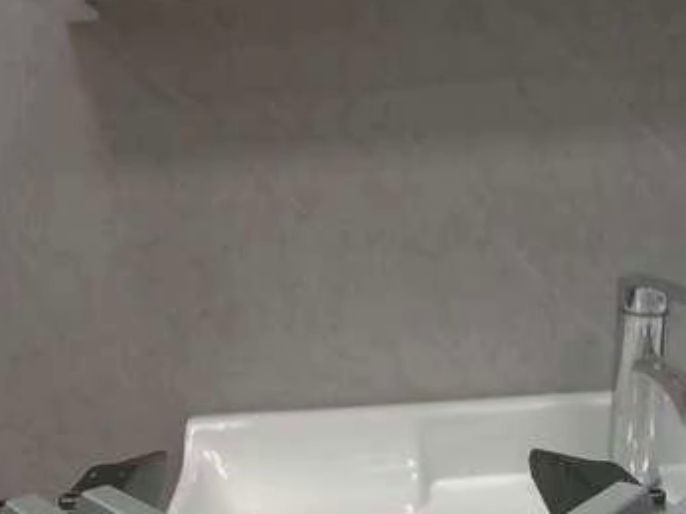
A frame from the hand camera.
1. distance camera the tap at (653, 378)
Around 24.6 in.
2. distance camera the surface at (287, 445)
Around 27.4 in.
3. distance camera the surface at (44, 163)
Around 26.8 in.
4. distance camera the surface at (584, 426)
Around 28.1 in.
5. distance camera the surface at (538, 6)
Around 26.9 in.
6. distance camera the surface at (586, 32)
Around 27.1 in.
